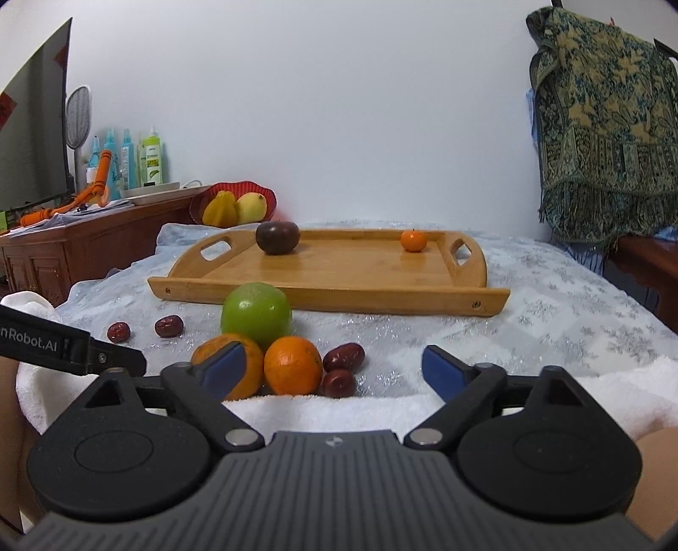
- Does moving the wooden tray located at x=348, y=297 to where the tiny mandarin located at x=414, y=240 is mean moving it farther from the camera or closer to the camera?
Options: closer | farther
- farther
- Reply with right or left: which side of the tiny mandarin located at x=414, y=240 is the dark round fruit located at x=277, y=237 on in the image?
Options: left | right
- left
- Against the wooden tray located at x=348, y=297, is the dark round fruit located at x=277, y=237 nearer to or farther from the camera? Reply closer or farther.
Options: closer | farther
- farther
- At a 4.8 cm opening, is the dark round fruit located at x=277, y=237 narrow enough for the gripper fingers?
Options: Yes | No
- No
